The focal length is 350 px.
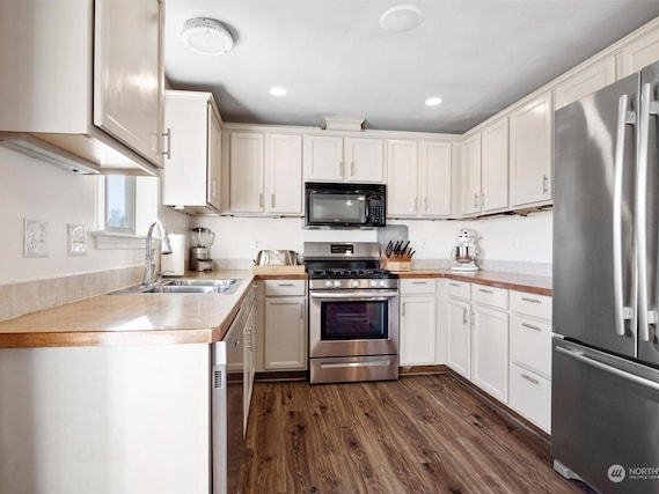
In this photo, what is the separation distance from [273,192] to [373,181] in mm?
947

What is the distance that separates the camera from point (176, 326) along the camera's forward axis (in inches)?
37.5

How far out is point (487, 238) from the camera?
136 inches

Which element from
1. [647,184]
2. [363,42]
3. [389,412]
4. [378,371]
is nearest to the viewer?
[647,184]

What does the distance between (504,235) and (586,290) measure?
1733mm

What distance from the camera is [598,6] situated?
170 centimetres

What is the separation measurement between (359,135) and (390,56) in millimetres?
1135

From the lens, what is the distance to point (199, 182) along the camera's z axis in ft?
7.86

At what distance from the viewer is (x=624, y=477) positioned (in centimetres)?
138

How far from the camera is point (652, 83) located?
50.4 inches

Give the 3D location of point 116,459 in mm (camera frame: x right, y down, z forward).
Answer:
(-574, 574, 923)

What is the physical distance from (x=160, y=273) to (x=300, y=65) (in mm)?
1615

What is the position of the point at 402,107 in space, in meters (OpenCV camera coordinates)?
(0.61, -1.18, 2.93)

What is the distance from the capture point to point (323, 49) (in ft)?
6.75

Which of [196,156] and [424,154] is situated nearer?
[196,156]

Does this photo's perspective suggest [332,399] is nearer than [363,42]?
No

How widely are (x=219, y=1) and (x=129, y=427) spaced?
71.4 inches

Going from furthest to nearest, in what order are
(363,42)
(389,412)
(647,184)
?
(389,412) → (363,42) → (647,184)

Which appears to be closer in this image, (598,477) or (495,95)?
(598,477)

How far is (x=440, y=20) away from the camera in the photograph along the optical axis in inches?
70.7

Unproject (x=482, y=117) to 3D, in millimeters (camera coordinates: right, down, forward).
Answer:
(1395, -1185, 3197)

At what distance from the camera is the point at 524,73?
2369mm

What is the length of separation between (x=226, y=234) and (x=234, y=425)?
7.87 feet
